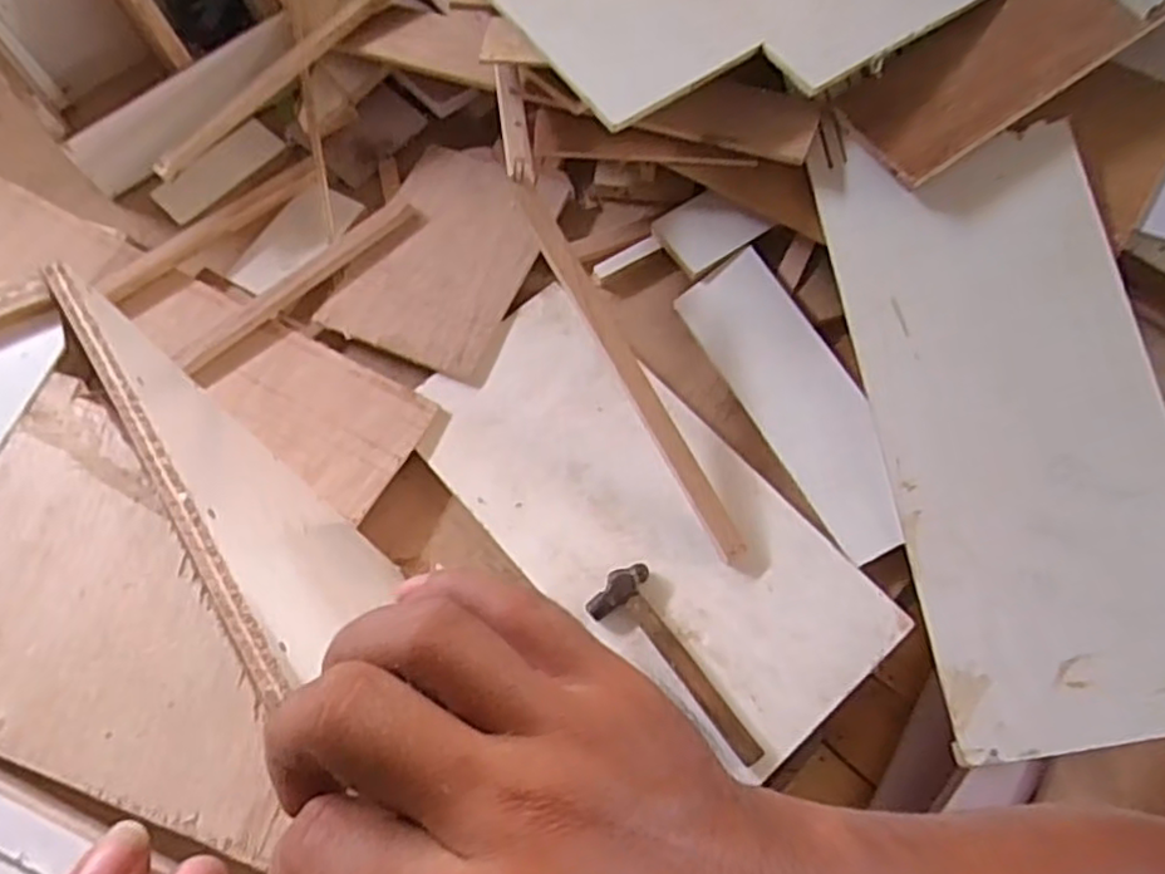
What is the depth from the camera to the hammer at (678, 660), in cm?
68.2
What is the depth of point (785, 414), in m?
0.758
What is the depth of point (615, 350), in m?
0.714
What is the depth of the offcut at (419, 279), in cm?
84.5
